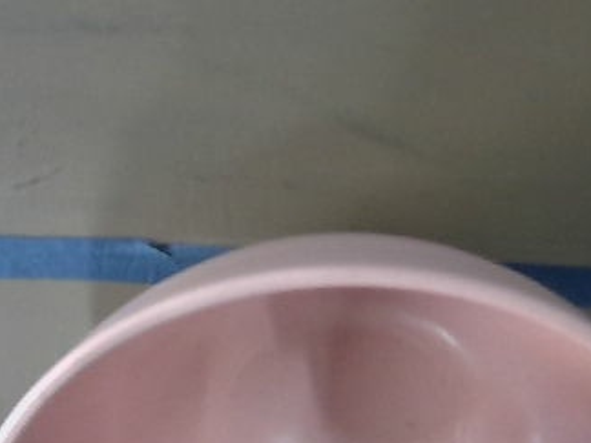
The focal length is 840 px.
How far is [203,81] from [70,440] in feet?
0.237

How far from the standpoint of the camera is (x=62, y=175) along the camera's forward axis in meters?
0.172

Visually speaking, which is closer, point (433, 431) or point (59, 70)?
point (59, 70)

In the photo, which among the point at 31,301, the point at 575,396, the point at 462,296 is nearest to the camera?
the point at 462,296

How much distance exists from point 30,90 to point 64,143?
0.039 feet

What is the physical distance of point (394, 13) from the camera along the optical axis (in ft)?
0.520

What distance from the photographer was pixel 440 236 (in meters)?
0.175

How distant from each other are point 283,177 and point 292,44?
0.026 metres

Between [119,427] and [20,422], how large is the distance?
44 millimetres

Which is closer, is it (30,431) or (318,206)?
(30,431)

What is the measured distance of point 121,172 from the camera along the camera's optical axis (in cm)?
17.1

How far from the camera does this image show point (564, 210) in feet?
0.566

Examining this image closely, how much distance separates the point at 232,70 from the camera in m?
0.163

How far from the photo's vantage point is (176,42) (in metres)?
0.161

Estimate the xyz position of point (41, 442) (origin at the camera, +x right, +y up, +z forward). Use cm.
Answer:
(-4.4, -3.8, 14.2)

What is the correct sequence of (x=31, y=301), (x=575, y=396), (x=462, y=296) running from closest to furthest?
(x=462, y=296) < (x=575, y=396) < (x=31, y=301)

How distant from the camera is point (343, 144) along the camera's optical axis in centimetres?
16.8

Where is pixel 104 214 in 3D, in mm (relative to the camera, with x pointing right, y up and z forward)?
(-39, 1, 175)

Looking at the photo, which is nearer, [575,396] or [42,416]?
[42,416]

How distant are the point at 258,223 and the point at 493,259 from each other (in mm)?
50

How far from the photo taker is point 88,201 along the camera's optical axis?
17.4cm

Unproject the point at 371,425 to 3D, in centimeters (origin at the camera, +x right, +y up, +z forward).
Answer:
(1.7, -4.6, 18.6)
